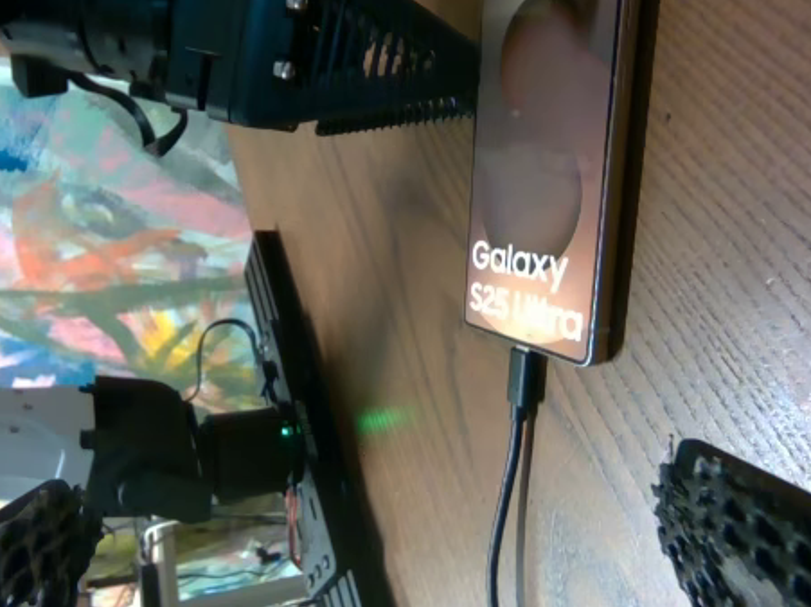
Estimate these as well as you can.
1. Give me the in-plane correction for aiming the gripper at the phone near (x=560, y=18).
Right by 0.071 metres / up by 0.075 metres.
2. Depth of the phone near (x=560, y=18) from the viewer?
Roughly 0.202 metres.
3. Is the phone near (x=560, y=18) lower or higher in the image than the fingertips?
Higher.
